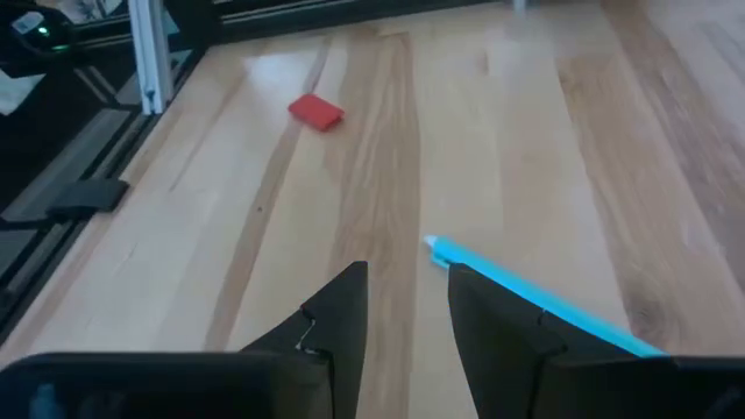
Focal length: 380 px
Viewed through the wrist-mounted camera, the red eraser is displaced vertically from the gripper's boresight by 2.7cm up.
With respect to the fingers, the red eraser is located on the left.
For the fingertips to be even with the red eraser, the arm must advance 19.0cm.
